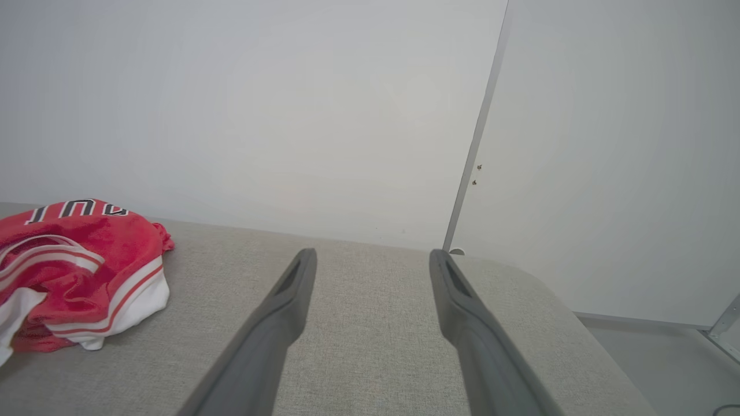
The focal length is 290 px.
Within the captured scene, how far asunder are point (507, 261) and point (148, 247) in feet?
2.48

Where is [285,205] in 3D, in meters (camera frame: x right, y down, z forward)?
(-0.188, -0.005, 0.651)

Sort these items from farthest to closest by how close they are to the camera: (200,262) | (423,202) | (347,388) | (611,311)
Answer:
1. (611,311)
2. (423,202)
3. (200,262)
4. (347,388)

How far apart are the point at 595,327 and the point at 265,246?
1.02 m

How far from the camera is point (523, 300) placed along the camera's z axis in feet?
1.35

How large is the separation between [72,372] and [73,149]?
60.0 centimetres

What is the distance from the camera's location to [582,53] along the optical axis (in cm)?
54.1

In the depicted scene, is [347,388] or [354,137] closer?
[347,388]

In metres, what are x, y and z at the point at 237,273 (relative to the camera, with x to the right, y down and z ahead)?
(-0.161, 0.080, 0.353)

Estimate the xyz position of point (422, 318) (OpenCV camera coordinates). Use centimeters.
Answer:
(6.2, 12.8, 33.0)

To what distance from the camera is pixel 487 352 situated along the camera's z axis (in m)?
0.07

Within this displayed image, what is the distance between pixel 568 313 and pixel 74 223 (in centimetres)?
60.7

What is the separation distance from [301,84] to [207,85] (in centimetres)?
18.1

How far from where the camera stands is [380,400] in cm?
23.8

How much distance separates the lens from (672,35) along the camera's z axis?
0.52 meters

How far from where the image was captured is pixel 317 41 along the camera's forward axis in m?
0.51

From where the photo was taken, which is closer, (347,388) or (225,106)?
(347,388)

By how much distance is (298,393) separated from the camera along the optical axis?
0.23 metres

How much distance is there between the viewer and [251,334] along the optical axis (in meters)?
0.07

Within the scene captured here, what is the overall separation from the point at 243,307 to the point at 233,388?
0.880 ft

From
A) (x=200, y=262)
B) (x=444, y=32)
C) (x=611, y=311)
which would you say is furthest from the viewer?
(x=611, y=311)

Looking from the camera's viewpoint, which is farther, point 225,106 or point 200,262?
point 225,106

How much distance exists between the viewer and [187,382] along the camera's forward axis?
0.23m
